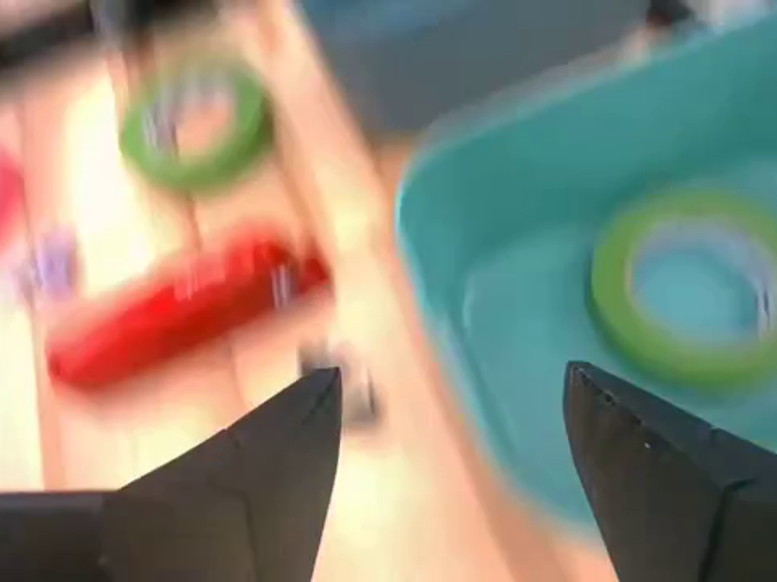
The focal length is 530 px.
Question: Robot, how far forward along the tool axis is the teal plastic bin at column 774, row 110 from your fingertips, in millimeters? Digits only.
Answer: 227

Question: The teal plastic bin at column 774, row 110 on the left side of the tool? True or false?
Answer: false

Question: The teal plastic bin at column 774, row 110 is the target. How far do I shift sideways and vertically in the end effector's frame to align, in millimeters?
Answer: right by 203, up by 50

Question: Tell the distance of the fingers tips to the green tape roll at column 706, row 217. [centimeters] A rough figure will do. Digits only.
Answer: 27

